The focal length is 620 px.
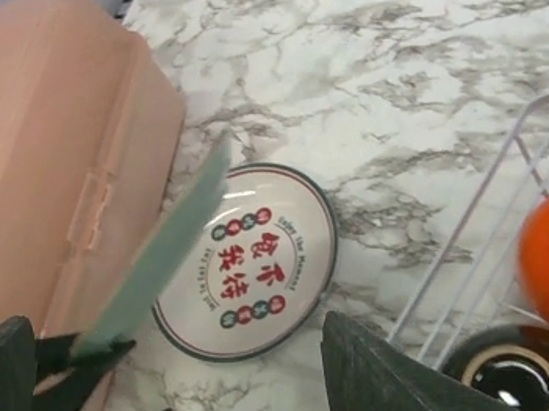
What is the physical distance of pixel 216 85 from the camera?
0.728 metres

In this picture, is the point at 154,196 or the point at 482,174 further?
the point at 154,196

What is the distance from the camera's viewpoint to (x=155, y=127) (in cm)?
65.7

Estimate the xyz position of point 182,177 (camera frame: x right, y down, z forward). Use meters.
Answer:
(-0.104, -0.031, 0.686)

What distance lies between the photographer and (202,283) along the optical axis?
60.4 centimetres

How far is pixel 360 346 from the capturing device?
0.118 metres

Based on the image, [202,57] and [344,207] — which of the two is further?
[202,57]

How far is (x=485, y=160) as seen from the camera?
53.8cm

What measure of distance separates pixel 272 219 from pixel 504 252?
0.686 feet

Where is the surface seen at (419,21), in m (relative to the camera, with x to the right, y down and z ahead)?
(0.141, -0.181, 0.638)

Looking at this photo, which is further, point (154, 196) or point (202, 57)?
point (202, 57)

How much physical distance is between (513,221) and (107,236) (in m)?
0.354

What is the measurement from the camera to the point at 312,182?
57.5 cm

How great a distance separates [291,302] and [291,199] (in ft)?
0.348

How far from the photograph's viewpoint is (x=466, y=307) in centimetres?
48.7

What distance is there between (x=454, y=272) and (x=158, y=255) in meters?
0.273

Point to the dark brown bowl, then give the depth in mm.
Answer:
(534, 378), 362 mm

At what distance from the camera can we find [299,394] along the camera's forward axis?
51.1 cm
